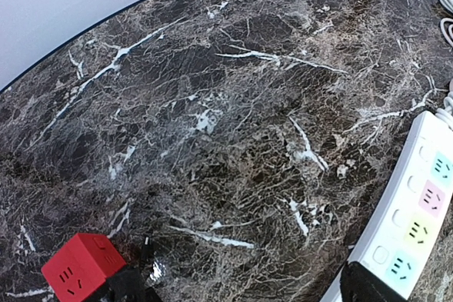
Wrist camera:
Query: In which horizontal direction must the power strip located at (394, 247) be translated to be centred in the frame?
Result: left
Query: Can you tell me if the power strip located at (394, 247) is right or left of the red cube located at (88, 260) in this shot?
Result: right
